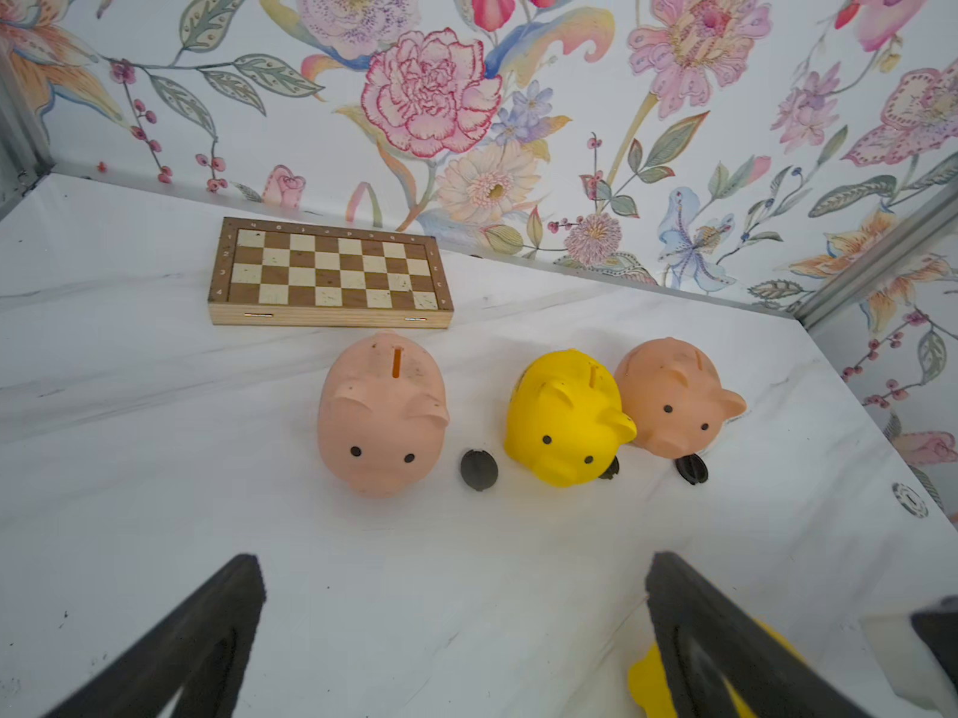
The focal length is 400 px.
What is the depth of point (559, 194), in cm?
56.4
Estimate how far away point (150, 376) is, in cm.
34.0
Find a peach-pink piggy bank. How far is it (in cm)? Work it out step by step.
Pixel: (384, 417)
Endpoints: (321, 398), (444, 429)
Size in the image = sqrt((444 - 321)^2 + (429 - 398)^2) = 127 px
True size ≈ 8.7 cm
Distance = focal length * true size / size in the image = 400 * 8.7 / 127 = 27.4 cm
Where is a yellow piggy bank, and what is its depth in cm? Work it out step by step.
Pixel: (567, 425)
Endpoints: (526, 465), (608, 371)
Size in the image = sqrt((608 - 526)^2 + (465 - 371)^2) = 125 px
True size ≈ 10.5 cm
Distance = focal length * true size / size in the image = 400 * 10.5 / 125 = 33.6 cm
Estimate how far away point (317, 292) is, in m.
0.405
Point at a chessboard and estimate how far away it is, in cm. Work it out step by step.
Pixel: (296, 275)
Endpoints: (213, 270), (444, 275)
Size in the image = sqrt((444 - 213)^2 + (275 - 270)^2) = 231 px
True size ≈ 23.5 cm
Distance = focal length * true size / size in the image = 400 * 23.5 / 231 = 40.7 cm
